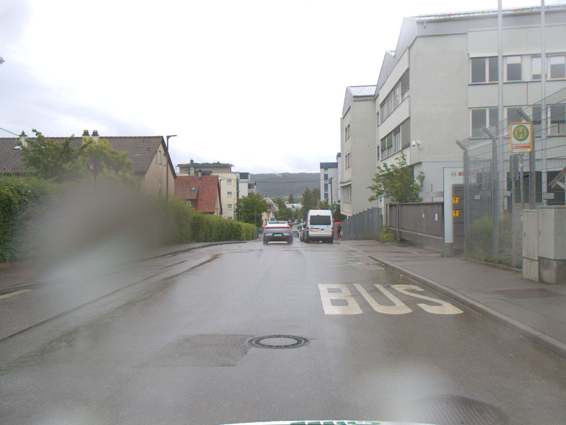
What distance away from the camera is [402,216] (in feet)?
115

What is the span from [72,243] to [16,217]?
4119mm

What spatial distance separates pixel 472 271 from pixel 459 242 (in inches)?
279

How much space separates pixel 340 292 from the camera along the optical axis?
37.5 ft

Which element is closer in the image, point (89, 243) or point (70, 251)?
point (70, 251)

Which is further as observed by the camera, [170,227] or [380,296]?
[170,227]

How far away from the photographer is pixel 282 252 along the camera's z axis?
123ft

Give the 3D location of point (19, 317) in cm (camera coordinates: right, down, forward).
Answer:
(-406, 155, 899)

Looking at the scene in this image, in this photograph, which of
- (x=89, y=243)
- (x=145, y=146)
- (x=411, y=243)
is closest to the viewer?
(x=89, y=243)

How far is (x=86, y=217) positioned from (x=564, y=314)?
16778 millimetres

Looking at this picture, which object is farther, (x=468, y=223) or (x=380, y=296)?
(x=468, y=223)

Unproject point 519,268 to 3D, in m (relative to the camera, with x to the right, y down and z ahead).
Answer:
(5.63, 1.28, 13.39)

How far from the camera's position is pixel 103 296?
11.3m

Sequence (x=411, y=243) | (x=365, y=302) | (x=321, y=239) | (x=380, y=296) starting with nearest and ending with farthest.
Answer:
(x=365, y=302) < (x=380, y=296) < (x=411, y=243) < (x=321, y=239)

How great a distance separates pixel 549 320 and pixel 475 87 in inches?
1258

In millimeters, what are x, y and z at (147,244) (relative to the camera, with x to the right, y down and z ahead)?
(-6988, 1578, 29838)

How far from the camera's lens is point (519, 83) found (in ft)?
119

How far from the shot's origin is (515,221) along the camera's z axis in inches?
655

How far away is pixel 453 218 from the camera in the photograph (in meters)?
20.8

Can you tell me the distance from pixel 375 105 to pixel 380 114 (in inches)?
193

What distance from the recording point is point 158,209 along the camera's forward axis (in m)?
31.2

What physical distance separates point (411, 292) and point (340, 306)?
229 cm

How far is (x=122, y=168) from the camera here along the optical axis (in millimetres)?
30484
